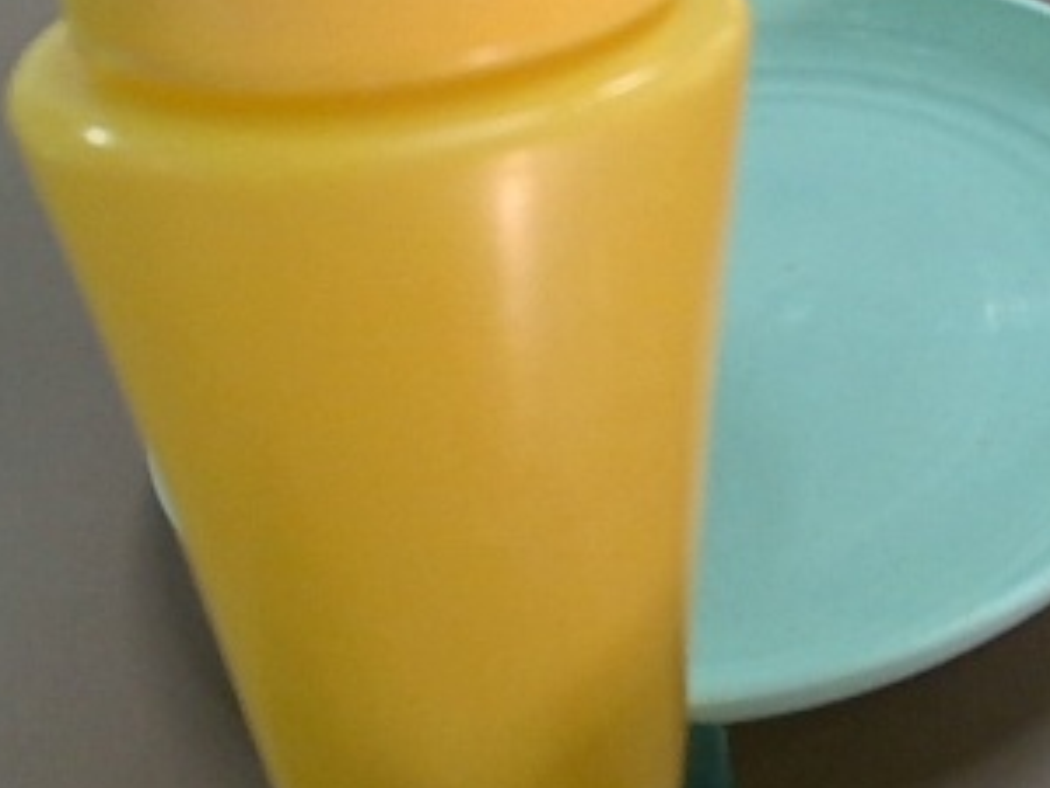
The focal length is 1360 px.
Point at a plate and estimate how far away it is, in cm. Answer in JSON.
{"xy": [1006, 278], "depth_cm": 25.3}
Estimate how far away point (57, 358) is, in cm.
29.7
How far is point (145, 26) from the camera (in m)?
0.06
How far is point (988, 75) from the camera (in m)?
0.29
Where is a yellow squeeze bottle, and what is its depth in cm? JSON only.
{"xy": [376, 103], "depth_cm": 6.1}
